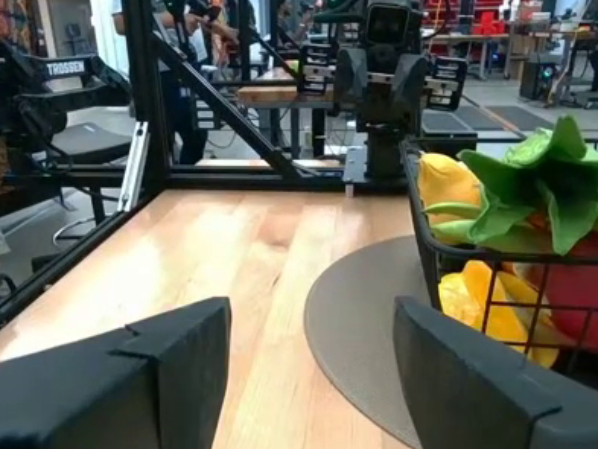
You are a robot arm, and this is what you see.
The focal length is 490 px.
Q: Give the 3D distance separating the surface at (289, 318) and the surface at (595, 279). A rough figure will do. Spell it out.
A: Twenty-three centimetres
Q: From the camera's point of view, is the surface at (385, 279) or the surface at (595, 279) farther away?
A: The surface at (385, 279)
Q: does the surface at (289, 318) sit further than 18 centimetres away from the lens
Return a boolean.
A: True
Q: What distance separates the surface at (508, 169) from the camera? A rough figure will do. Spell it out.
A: Twenty-six centimetres
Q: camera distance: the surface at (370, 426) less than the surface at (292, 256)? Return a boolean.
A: True
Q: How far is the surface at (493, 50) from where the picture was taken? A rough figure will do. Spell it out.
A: Five hundred ten centimetres
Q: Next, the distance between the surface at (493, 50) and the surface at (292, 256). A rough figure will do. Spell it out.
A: Five hundred twenty-six centimetres
